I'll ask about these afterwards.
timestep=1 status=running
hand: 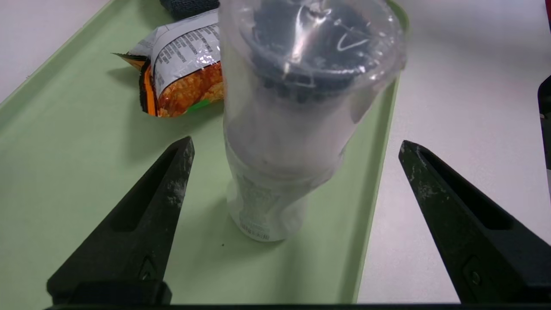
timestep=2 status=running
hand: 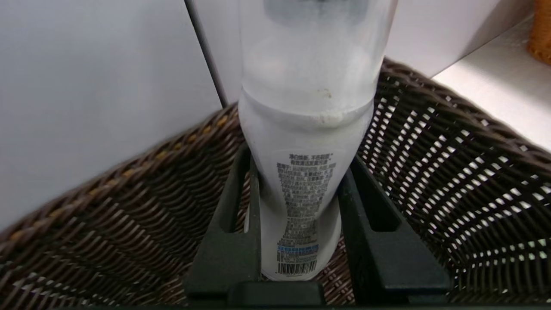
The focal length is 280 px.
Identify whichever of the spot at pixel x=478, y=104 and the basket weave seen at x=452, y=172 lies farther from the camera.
the spot at pixel x=478, y=104
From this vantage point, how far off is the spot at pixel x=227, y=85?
about 17.4 cm
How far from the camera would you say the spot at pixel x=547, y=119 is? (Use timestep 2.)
about 27.7 cm
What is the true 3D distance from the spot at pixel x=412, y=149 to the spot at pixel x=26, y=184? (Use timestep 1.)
about 23.4 cm
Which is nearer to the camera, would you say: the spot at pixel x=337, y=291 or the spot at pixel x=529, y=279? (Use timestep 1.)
the spot at pixel x=529, y=279
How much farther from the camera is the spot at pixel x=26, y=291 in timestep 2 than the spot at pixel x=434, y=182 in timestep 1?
5.7 cm
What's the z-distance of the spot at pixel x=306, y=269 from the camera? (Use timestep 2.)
about 12.5 cm
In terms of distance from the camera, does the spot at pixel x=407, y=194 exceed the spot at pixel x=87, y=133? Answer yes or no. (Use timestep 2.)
yes
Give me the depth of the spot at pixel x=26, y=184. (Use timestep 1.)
about 18.3 cm
